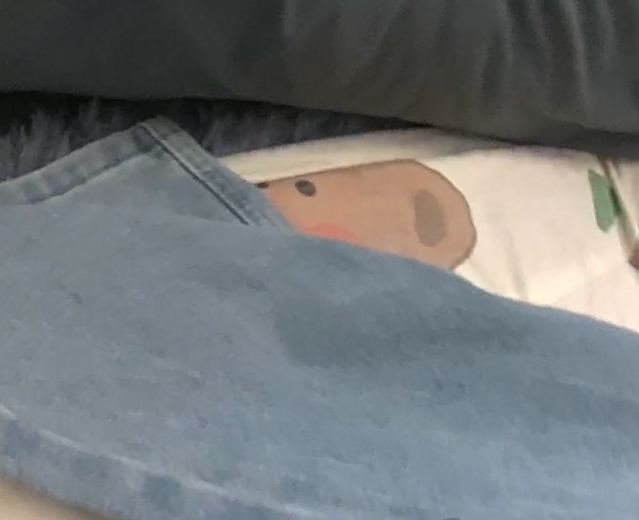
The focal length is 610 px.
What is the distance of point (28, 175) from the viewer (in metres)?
0.244

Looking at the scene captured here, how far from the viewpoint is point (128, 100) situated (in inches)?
11.22

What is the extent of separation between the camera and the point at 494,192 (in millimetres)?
376

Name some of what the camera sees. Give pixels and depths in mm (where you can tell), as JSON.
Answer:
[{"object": "cream bear-print sheet", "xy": [540, 242], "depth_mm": 375}, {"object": "light-blue denim garment", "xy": [296, 388]}]

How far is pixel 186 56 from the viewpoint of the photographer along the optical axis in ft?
0.820

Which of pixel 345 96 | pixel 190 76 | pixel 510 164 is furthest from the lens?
pixel 510 164

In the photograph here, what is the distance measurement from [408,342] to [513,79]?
21.6cm

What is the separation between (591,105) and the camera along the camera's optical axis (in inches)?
14.98

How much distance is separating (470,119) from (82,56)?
23.2 centimetres

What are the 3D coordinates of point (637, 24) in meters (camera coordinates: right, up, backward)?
(0.200, 0.161, -0.328)

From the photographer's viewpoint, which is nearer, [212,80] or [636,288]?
[212,80]

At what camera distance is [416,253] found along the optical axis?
0.319 meters

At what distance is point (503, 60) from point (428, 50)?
54 millimetres

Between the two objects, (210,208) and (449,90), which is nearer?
(210,208)

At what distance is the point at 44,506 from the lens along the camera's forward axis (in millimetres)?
173

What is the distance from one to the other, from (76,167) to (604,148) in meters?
0.382

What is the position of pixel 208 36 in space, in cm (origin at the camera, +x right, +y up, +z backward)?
(-4.5, 9.7, -24.2)

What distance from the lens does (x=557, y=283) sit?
1.192 feet
